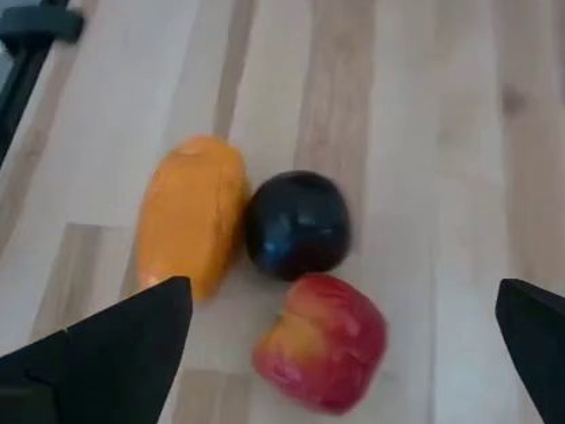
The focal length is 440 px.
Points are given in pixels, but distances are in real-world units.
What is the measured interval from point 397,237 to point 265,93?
13.4cm

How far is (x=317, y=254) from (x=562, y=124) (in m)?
0.197

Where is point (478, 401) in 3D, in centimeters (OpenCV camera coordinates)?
(10.3, 9.9, 22.1)

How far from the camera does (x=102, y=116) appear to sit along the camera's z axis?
30.7 cm

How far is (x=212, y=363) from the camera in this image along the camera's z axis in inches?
9.42

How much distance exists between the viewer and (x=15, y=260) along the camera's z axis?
0.270 meters

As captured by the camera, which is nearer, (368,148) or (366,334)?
(366,334)

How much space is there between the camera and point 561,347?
3.15 inches

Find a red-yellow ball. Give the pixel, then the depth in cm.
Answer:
[322, 341], 19.1 cm

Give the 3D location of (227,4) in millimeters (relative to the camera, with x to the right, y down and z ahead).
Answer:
(-42, -159, 341)

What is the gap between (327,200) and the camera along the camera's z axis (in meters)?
0.218

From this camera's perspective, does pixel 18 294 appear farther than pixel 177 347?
Yes

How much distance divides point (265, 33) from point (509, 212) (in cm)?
21.2

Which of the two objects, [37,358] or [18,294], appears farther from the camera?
[18,294]

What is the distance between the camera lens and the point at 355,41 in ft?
1.047

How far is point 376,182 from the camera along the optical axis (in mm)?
274

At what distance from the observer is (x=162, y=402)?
0.304ft

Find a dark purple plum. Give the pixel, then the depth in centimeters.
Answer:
[296, 224], 21.4 centimeters

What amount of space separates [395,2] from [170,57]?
17.5cm
